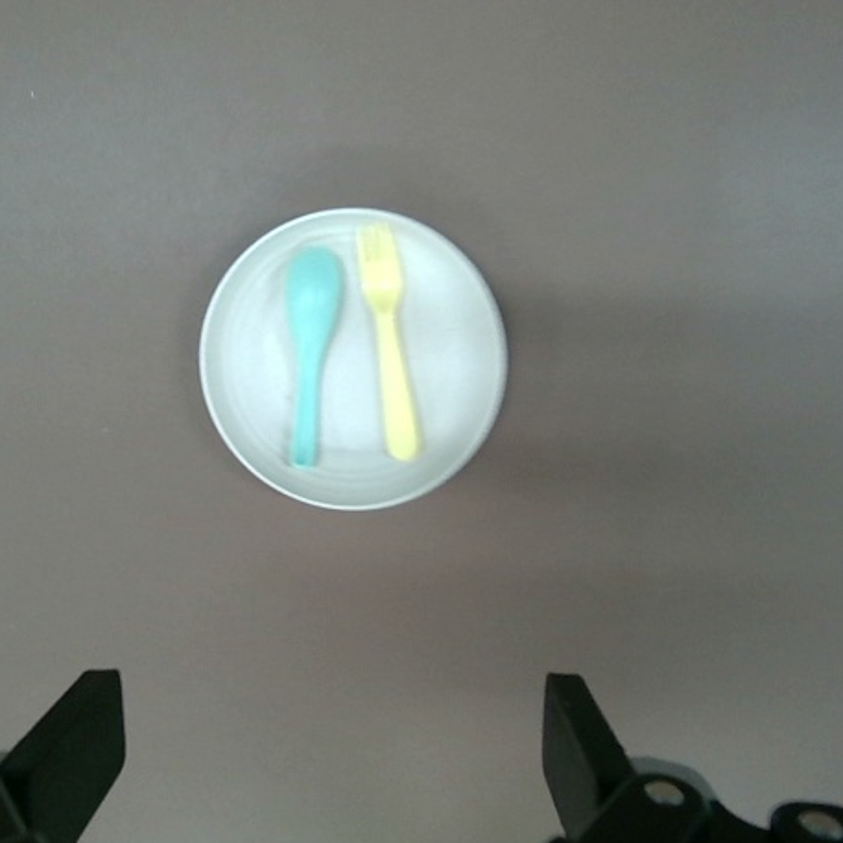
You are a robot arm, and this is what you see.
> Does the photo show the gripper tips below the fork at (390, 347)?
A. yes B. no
A
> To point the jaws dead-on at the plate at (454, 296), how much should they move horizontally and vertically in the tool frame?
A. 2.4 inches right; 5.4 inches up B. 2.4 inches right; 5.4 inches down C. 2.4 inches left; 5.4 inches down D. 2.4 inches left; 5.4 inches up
A
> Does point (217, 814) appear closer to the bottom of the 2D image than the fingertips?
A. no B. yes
B
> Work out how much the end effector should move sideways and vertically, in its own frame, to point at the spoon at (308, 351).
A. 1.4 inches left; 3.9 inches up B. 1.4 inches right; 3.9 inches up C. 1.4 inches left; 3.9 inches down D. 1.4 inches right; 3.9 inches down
A
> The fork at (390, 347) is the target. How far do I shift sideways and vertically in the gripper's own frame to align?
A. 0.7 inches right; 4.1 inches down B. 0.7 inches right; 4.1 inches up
B
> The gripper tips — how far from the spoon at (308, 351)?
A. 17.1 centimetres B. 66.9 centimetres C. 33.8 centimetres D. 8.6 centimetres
C
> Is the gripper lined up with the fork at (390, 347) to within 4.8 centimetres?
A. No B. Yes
A
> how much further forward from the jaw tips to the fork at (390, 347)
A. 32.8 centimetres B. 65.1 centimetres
A
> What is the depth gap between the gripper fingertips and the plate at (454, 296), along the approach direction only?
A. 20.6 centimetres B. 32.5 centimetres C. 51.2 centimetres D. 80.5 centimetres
B
